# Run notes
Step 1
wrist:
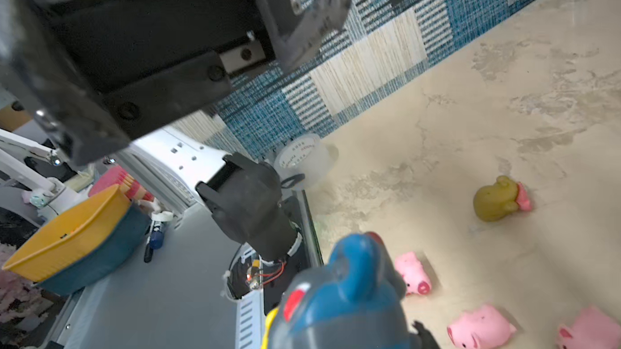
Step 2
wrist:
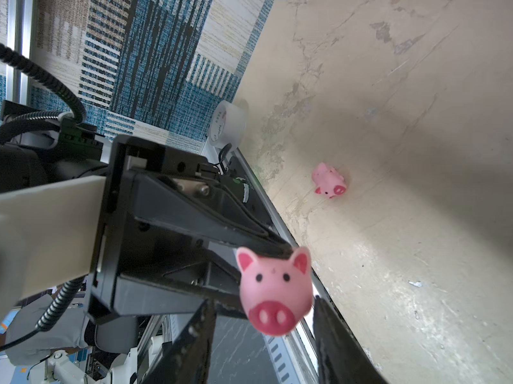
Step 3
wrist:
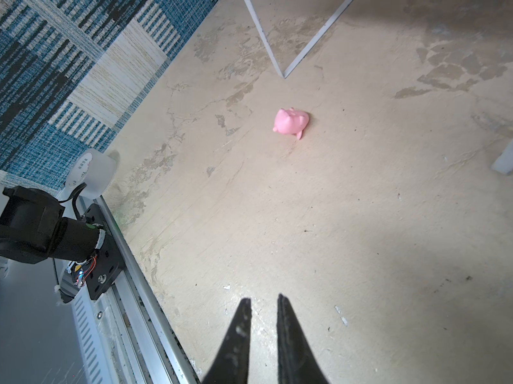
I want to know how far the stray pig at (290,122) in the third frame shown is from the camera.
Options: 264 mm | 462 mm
264 mm

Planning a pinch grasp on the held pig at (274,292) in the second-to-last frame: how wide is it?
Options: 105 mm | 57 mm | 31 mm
31 mm

